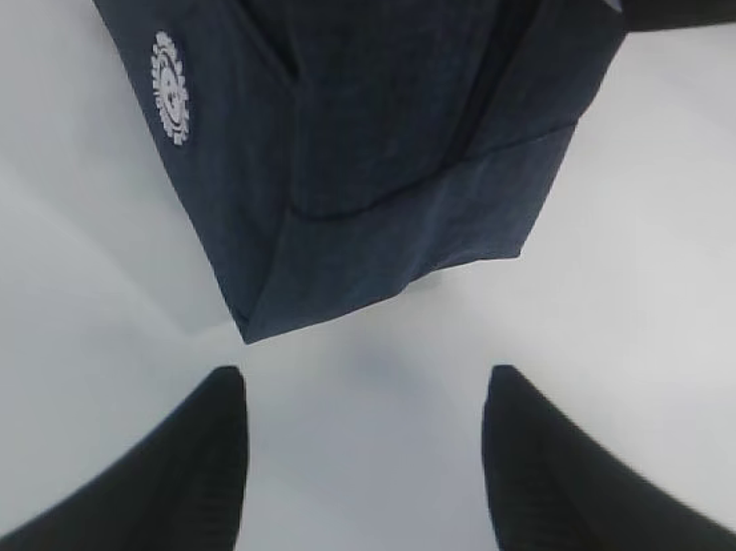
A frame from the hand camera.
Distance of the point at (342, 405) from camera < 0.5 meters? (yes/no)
Yes
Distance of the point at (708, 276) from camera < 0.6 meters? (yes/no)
Yes
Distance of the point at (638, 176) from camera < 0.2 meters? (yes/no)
No
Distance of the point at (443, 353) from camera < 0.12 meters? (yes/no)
No
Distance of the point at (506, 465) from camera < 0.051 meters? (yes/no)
No
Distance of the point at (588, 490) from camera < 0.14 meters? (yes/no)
Yes
